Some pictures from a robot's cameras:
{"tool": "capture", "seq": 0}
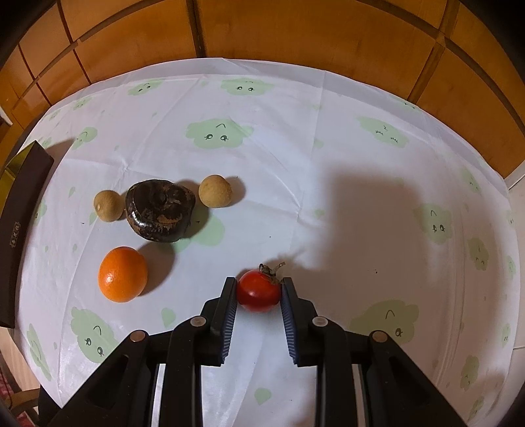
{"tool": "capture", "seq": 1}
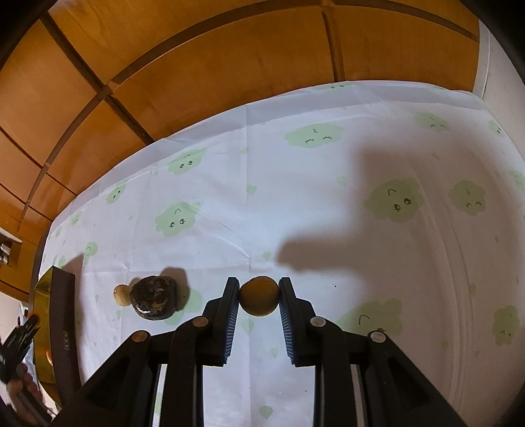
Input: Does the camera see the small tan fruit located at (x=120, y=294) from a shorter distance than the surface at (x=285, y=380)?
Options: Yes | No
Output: No
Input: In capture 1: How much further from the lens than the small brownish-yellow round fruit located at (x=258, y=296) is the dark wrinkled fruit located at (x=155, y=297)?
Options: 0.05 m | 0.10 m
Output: 0.05 m
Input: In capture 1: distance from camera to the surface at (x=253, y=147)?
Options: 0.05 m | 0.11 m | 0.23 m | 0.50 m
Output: 0.23 m
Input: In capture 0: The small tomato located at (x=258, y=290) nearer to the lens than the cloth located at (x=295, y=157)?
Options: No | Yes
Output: Yes
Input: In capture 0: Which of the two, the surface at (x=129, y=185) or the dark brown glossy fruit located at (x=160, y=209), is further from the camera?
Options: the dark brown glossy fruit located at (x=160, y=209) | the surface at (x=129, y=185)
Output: the surface at (x=129, y=185)
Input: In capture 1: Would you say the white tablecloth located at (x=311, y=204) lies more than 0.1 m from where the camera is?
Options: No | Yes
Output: Yes
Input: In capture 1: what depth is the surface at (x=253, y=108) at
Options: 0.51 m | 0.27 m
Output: 0.27 m
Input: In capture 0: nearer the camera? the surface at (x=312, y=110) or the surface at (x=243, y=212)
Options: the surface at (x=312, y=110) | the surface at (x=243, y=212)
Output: the surface at (x=243, y=212)
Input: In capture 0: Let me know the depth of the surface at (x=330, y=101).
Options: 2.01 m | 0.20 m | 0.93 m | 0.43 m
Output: 0.20 m
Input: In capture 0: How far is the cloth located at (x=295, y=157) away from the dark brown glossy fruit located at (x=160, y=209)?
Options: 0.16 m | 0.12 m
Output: 0.12 m
